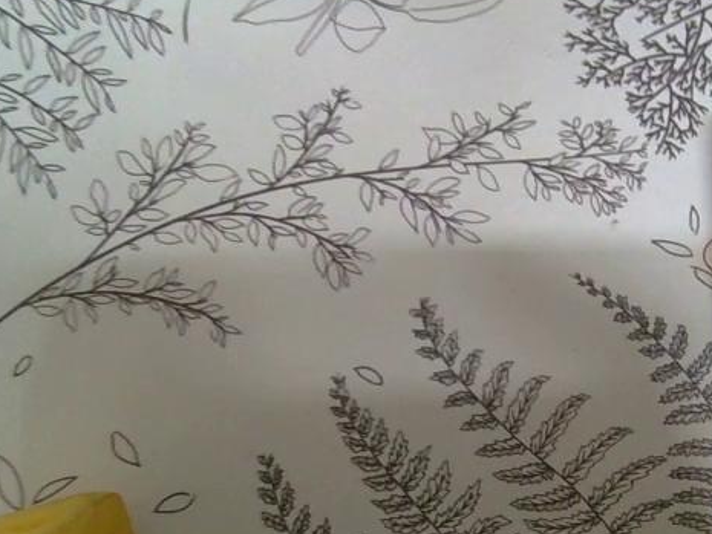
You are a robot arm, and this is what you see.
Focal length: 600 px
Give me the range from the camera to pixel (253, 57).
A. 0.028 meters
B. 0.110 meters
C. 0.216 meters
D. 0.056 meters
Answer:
B. 0.110 meters
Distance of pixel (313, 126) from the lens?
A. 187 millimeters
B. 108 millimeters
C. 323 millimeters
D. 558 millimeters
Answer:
B. 108 millimeters
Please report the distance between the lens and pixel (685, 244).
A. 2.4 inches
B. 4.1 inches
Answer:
B. 4.1 inches
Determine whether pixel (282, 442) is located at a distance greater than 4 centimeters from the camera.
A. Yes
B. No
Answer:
A. Yes
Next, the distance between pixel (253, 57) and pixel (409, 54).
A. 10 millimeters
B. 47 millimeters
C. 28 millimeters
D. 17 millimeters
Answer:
C. 28 millimeters
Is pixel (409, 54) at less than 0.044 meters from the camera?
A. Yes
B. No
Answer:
B. No
